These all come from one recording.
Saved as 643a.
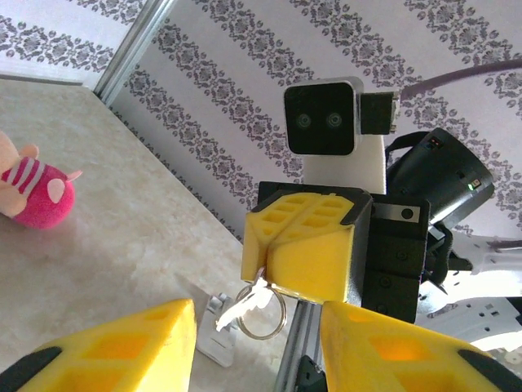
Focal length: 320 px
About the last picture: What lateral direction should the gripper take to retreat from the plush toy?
right
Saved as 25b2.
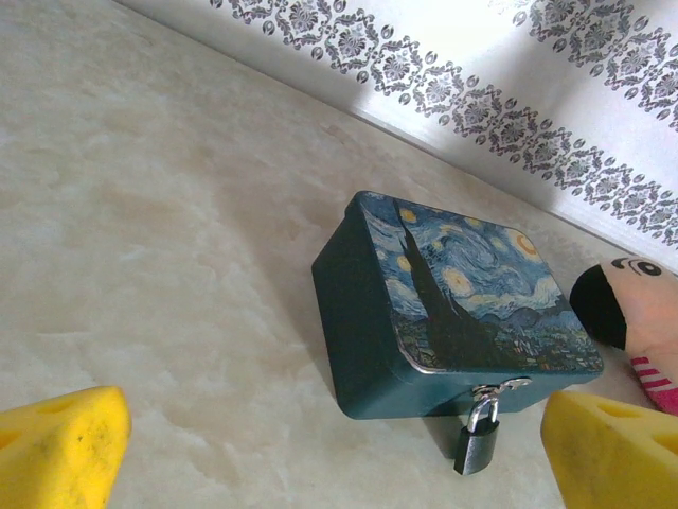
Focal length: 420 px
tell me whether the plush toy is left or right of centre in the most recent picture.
right
